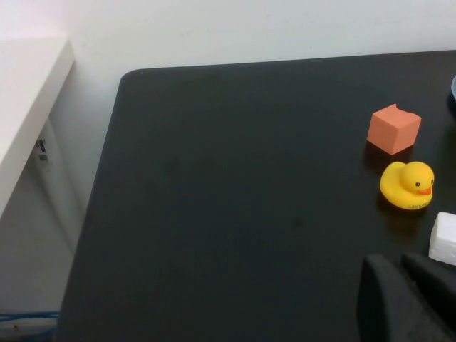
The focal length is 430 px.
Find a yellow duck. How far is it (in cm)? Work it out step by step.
Position in the image: (406, 183)
Edges: (406, 164), (406, 209)
Apparent size = 209 − 164 = 45 px
True size ≈ 4.4 cm
Depth = focal length × true size / apparent size = 430 × 4.4 / 45 = 42.0 cm
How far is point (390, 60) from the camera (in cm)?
68.7
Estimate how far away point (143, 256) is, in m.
0.391
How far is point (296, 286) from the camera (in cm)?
36.3
